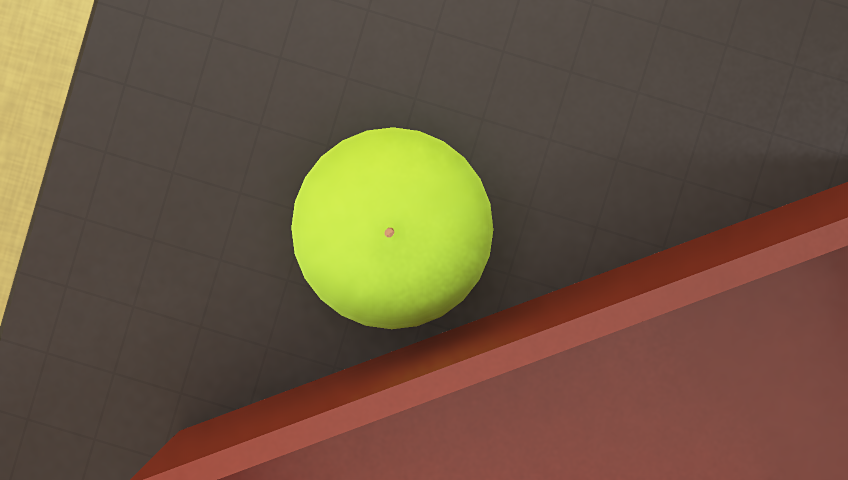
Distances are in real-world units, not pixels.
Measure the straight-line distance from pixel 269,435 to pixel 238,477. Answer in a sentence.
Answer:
The vector from pixel 269,435 to pixel 238,477 has a length of 8.0 centimetres.
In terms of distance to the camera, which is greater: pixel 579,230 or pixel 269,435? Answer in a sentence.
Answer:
Of pixel 579,230 and pixel 269,435, the camera is farther from pixel 579,230.
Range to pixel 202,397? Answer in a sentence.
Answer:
Looking through the camera, pixel 202,397 is about 39.8 centimetres away.
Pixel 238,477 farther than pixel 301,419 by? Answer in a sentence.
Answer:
With pixel 301,419 set to zero depth, pixel 238,477 sits at 7.1 centimetres.
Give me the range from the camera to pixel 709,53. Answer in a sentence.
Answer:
Pixel 709,53 has a depth from the camera of 39.2 centimetres.
